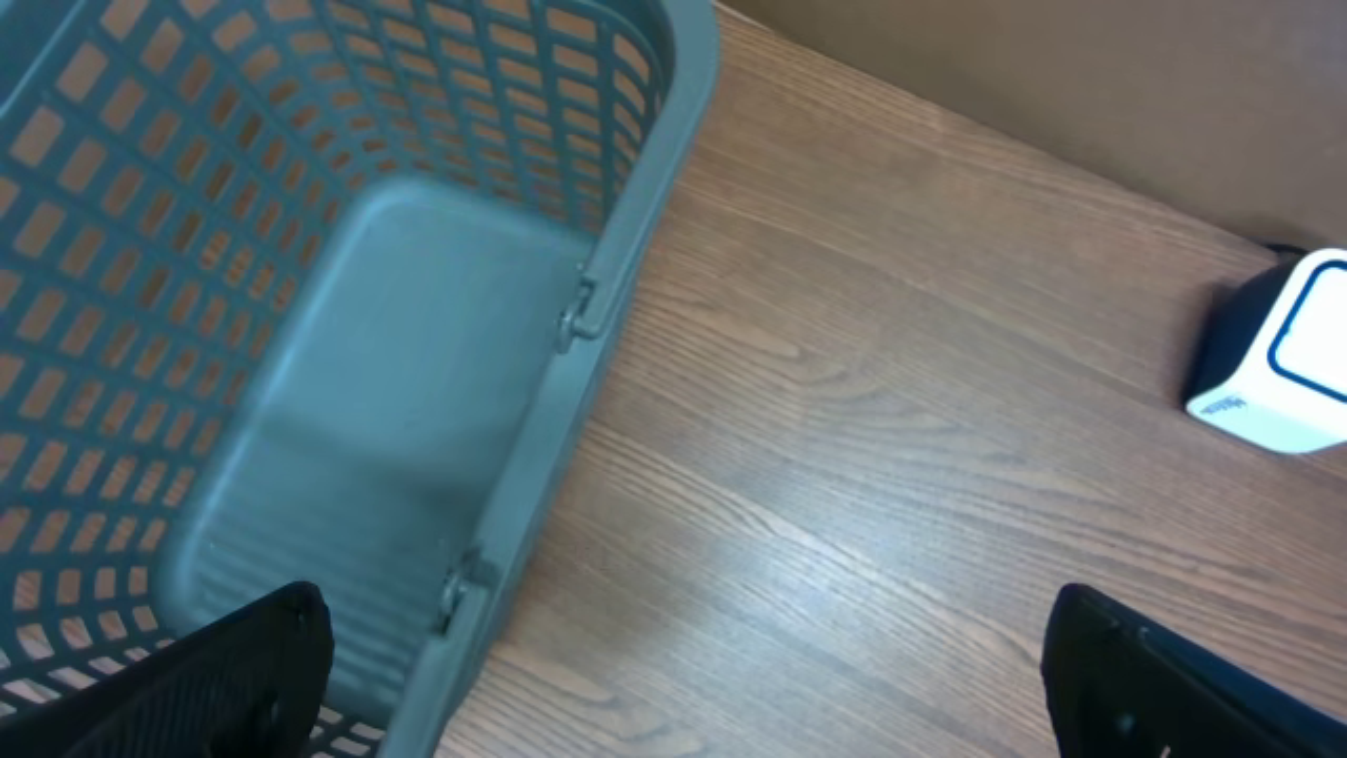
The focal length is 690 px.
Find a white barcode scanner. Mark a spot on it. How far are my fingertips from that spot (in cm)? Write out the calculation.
Where the fingertips would meet: at (670, 624), depth ≈ 9.5 cm
White barcode scanner: at (1270, 369), depth ≈ 46.5 cm
Forward = object depth − fingertip depth = 46.5 − 9.5 = 37.0 cm
Right of the fingertips ≈ 40.9 cm
Down from the fingertips ≈ -4.2 cm
Straight-line distance = √(forward² + right² + down²) = √(37.0² + 40.9² + (-4.2)²) = 55.3 cm
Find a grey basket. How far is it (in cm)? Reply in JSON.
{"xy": [333, 190], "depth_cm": 50.0}
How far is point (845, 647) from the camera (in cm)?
48.0
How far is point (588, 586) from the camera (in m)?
0.489
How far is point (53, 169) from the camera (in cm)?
29.4
